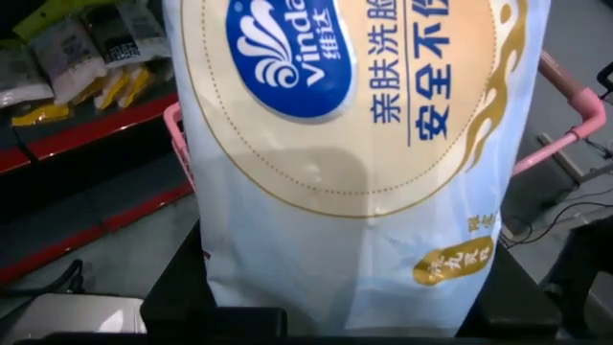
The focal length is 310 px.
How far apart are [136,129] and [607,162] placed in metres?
2.289

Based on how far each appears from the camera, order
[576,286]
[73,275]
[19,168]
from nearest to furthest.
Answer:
[19,168] < [73,275] < [576,286]

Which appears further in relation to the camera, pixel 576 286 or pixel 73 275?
pixel 576 286

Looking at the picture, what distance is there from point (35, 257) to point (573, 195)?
2275 millimetres

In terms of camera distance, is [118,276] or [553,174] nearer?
[118,276]

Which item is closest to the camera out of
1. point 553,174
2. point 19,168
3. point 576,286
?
point 19,168

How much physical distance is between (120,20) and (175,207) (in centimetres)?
64.4

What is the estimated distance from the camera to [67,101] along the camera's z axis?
657 mm

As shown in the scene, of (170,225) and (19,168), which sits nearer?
(19,168)

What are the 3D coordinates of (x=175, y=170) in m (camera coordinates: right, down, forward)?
(-0.442, -0.019, 1.078)

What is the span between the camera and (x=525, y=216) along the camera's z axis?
1.486 meters

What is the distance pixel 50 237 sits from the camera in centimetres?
93.3

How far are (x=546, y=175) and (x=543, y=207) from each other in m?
0.195

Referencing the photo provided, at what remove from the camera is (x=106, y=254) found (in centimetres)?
103.5

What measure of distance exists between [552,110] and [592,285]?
4.153 feet

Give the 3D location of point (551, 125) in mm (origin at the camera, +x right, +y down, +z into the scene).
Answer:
(1520, -313, 1902)

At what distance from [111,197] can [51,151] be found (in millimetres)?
374

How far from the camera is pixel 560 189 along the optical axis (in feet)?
5.186

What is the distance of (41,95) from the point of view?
0.641 meters

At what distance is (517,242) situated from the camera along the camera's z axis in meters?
1.425

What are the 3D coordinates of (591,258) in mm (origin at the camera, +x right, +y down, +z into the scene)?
(1139, 325, 1231)

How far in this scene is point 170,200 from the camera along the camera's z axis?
1.080m

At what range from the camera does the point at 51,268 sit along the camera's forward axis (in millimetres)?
974
